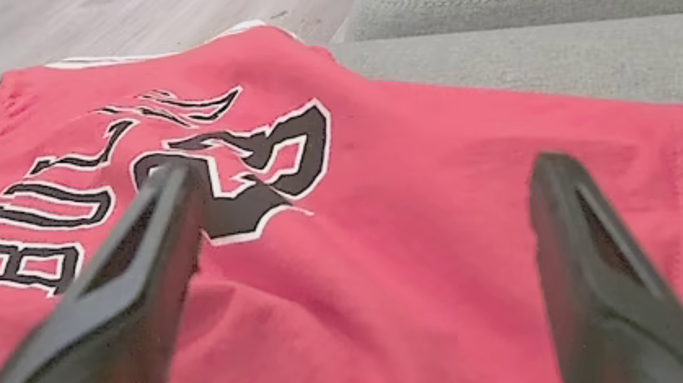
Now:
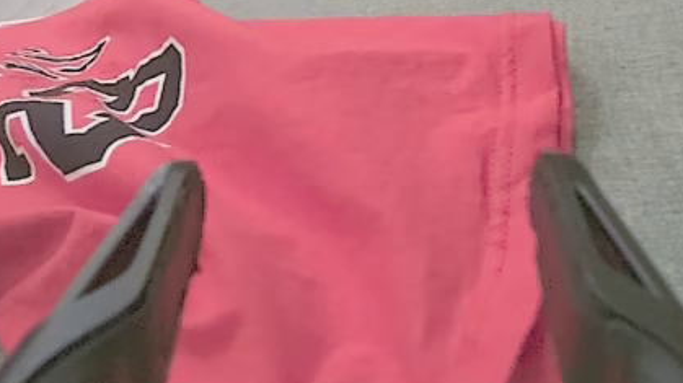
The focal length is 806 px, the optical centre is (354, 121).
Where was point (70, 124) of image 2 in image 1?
[219, 187]
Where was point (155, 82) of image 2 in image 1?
[295, 142]
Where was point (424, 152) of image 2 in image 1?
hidden
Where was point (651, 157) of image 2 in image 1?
out of view
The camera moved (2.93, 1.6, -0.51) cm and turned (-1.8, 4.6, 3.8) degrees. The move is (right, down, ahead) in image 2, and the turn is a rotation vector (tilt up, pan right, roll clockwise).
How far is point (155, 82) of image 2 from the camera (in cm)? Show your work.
Match in image 1: (295, 142)
Lens distortion: small
With the camera's turn undone = (295, 142) rotated by (1.8, -4.6, -3.8) degrees = (230, 123)
Disparity in x = 230 - 155 = 75 px
Pixels from centre = 230 - 354 = -124 px
Depth = (focal length * move right - pixels from centre * move ahead) / disparity = (806 * 2.93 - (-124) * (-0.51)) / 75 = (2361.58 - 63.24) / 75 = 2298.34 / 75 = 30.6 cm
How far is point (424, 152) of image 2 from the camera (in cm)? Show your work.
Match in image 1: hidden, so can't triangulate
Estimated depth ≈ 21.9 cm
